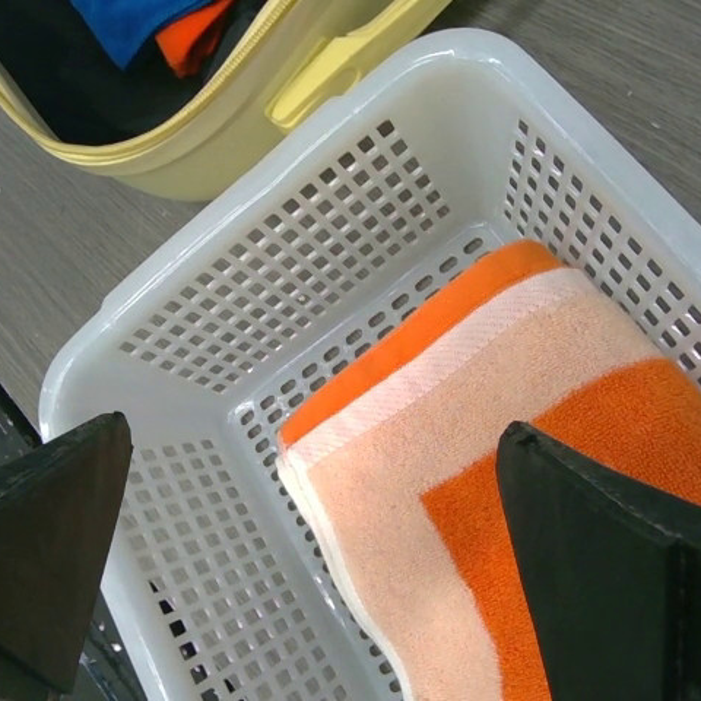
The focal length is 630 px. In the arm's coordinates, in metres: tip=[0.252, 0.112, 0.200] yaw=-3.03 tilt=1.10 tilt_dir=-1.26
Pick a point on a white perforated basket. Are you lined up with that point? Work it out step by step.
White perforated basket: at (451, 161)
Where the gripper would land if it went straight down: (428, 453)
Error right in the picture ≈ 0.017 m
Error up in the picture ≈ 0.131 m
Picture right, in the arm's axes = (cos(yaw), sin(yaw)) = (cos(-3.03), sin(-3.03)) = (-0.994, -0.111)
Picture up, in the arm's axes = (-sin(yaw), cos(yaw)) = (0.111, -0.994)
Move = error right × picture right + error up × picture up = 0.017 × (-0.994, -0.111) + 0.131 × (0.111, -0.994) = (-0.002, -0.132) m
New position = tip + move = (0.252, 0.112) + (-0.002, -0.132) = (0.250, -0.020) m
Distance to move = √((-0.002)² + (-0.132)²) = 0.132 m
Lined up (within 0.02 m)? 0.132 ≥ 0.02, so no
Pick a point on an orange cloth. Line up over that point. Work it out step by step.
Orange cloth: at (190, 37)
Where the gripper would land if it went straight down: (428, 453)
Error right in the picture ≈ -0.135 m
Error up in the picture ≈ 0.249 m
Picture right, in the arm's axes = (cos(yaw), sin(yaw)) = (cos(-3.03), sin(-3.03)) = (-0.994, -0.111)
Picture up, in the arm's axes = (-sin(yaw), cos(yaw)) = (0.111, -0.994)
Move = error right × picture right + error up × picture up = -0.135 × (-0.994, -0.111) + 0.249 × (0.111, -0.994) = (0.162, -0.233) m
New position = tip + move = (0.252, 0.112) + (0.162, -0.233) = (0.414, -0.121) m
Distance to move = √(0.162² + (-0.233)²) = 0.284 m
Lined up already (within 0.02 m)? 0.284 ≥ 0.02, so no
